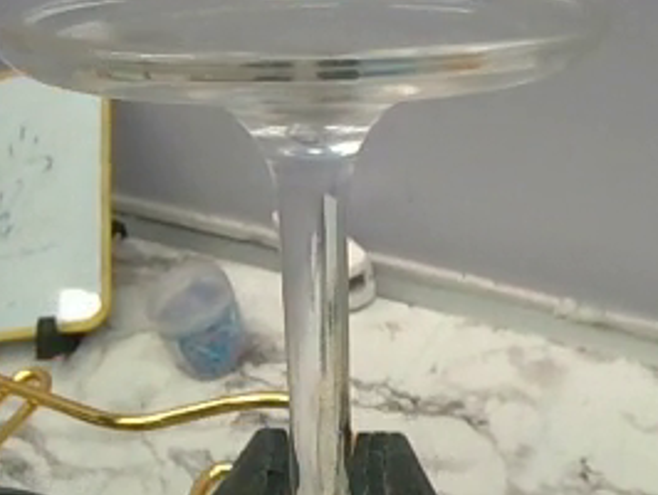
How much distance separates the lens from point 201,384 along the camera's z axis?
0.654 metres

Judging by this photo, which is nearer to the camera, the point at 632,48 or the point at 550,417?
the point at 632,48

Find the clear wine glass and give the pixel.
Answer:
(300, 35)

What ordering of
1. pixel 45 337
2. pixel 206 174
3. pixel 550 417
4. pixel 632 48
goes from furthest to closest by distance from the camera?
pixel 206 174 → pixel 45 337 → pixel 550 417 → pixel 632 48

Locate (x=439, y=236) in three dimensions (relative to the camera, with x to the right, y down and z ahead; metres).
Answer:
(0.075, -0.007, 0.666)

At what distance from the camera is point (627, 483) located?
505mm

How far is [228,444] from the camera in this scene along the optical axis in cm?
60.7

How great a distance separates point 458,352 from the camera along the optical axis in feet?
2.006

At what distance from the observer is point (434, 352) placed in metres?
0.617

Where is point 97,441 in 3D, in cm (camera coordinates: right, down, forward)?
(-15.2, 12.8, 63.9)

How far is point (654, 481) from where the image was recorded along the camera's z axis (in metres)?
0.502

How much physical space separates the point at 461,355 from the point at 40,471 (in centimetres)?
28.4

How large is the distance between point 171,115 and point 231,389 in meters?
0.225

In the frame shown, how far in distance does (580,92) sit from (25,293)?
420 mm

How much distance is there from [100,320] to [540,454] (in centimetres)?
33.1

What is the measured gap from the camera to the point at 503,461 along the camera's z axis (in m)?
0.539

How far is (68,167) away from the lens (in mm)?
735

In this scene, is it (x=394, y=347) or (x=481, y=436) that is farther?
(x=394, y=347)
